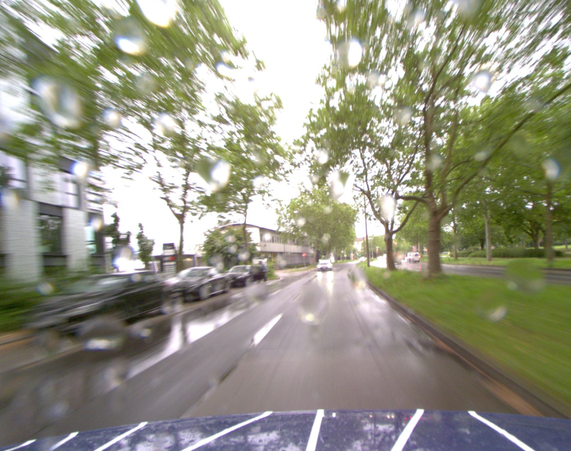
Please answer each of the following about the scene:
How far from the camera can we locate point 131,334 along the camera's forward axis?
7.77m

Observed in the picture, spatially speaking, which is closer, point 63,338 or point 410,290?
point 63,338

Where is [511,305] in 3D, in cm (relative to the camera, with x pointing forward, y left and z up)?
(840, -729, -251)

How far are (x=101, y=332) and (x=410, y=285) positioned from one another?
1349cm

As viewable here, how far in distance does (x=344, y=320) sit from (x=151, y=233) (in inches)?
926

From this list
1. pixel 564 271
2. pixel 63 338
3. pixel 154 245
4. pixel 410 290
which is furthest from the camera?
pixel 154 245

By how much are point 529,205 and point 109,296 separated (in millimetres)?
33092

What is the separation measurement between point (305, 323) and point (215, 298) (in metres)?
8.30

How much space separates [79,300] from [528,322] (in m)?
10.6

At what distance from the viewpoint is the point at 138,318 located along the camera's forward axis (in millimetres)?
8362

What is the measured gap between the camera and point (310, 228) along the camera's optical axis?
5342 centimetres

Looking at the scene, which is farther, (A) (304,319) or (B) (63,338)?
(A) (304,319)

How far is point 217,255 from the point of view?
4839cm

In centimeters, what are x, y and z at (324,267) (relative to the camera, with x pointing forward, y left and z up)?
(3858, -541, -556)

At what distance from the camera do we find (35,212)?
2167 centimetres

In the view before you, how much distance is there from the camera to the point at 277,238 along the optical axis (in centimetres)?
6792

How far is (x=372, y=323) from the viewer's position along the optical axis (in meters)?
8.24

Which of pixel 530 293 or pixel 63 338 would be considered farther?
pixel 530 293

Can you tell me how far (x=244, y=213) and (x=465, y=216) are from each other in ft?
87.9

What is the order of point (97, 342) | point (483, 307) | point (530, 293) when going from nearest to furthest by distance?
point (97, 342)
point (483, 307)
point (530, 293)

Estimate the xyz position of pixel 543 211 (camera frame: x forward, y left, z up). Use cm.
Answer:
(2551, -2458, 146)

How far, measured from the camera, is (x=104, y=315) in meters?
7.35

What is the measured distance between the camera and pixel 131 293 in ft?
29.0
